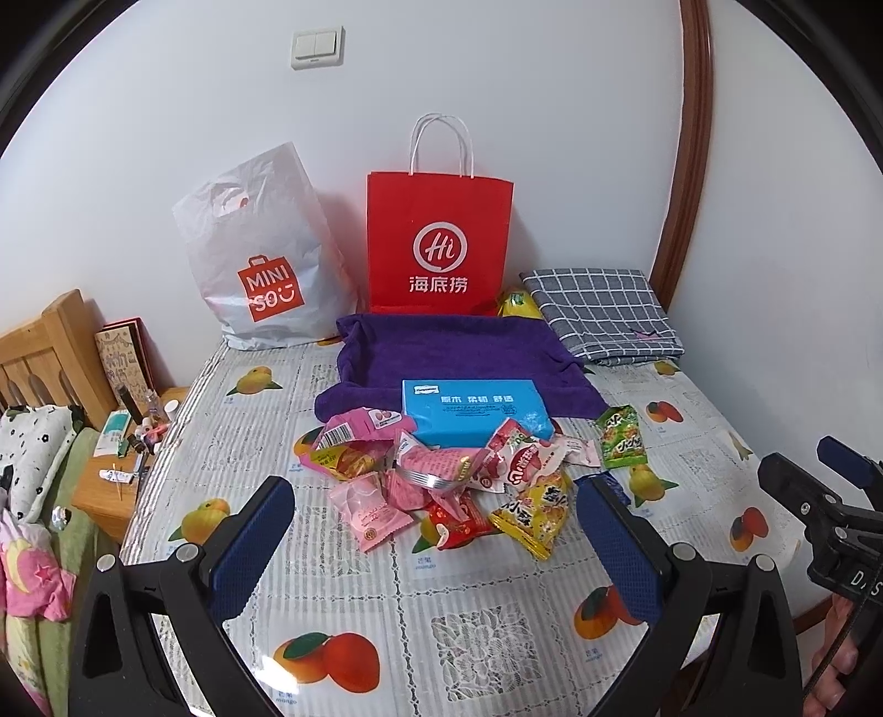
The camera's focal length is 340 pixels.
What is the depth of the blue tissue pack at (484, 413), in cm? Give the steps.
True size ≈ 14.9 cm
Opposite edges: (405, 413), (547, 413)
Size in pixels = 547 - 405 = 142 px
Depth = focal length * true size / size in pixels = 340 * 14.9 / 142 = 35.7 cm
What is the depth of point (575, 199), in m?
0.578
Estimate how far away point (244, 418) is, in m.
0.388
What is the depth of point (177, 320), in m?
0.590
